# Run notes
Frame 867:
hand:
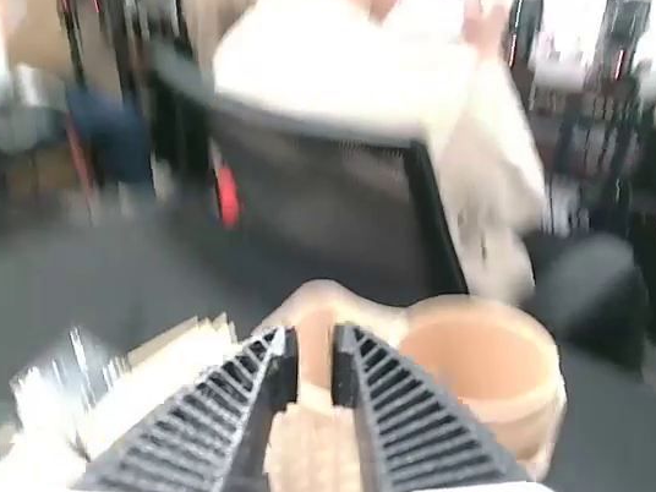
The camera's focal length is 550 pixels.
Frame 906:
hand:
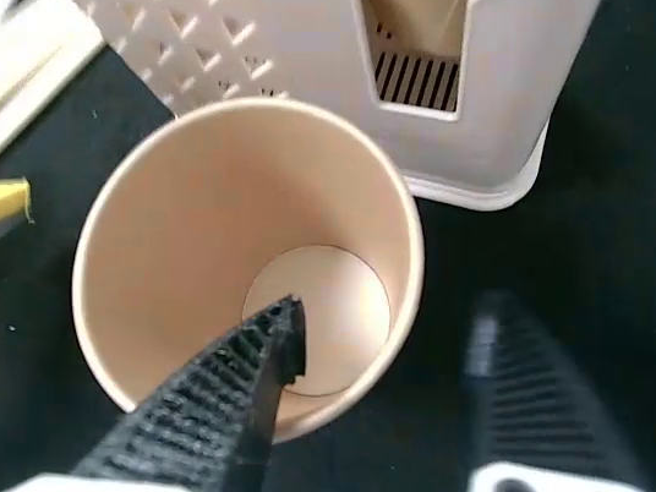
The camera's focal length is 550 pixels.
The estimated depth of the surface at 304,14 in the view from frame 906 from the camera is 13 centimetres.
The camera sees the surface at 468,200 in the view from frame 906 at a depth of 20 centimetres.
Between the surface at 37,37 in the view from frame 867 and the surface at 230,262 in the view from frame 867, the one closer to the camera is the surface at 230,262 in the view from frame 867.
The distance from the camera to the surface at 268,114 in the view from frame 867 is 60 centimetres.
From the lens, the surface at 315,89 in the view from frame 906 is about 16 centimetres away.
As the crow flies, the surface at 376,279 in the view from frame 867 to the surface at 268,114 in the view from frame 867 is 22 centimetres.
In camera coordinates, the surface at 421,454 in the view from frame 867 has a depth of 9 centimetres.
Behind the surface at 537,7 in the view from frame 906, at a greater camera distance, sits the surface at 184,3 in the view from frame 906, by 3 centimetres.
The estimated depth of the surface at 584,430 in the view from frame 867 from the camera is 46 centimetres.
